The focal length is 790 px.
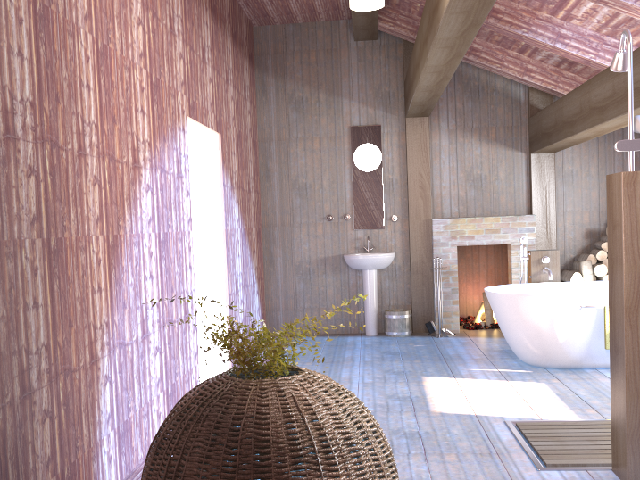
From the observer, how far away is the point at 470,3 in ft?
14.5

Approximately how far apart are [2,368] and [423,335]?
6616 millimetres

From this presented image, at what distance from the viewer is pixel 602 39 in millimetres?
6876

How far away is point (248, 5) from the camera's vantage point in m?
8.43

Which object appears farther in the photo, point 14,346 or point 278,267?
point 278,267

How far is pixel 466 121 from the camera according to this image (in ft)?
30.1

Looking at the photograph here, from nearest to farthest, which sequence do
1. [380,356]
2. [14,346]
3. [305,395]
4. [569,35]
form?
[305,395], [14,346], [569,35], [380,356]

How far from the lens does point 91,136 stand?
386 cm

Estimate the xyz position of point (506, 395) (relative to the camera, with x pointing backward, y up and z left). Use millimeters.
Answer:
(-5781, -1129, -1348)

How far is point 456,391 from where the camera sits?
5983 mm

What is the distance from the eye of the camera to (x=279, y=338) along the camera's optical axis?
293cm

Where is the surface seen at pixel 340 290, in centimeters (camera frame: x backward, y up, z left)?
(-931, -59, -24)

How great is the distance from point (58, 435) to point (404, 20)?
642 cm

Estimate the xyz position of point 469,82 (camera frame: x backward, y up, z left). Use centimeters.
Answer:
(-917, 178, -169)

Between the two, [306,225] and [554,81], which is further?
[306,225]

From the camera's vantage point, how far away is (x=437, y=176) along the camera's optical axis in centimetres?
921

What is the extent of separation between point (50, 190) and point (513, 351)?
487cm

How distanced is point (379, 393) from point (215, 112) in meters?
2.81

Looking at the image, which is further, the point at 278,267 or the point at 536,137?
the point at 278,267

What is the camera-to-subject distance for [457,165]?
30.2 ft

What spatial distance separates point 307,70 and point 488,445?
5.79m

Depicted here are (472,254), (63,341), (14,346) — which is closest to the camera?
(14,346)

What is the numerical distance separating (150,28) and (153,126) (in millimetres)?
624
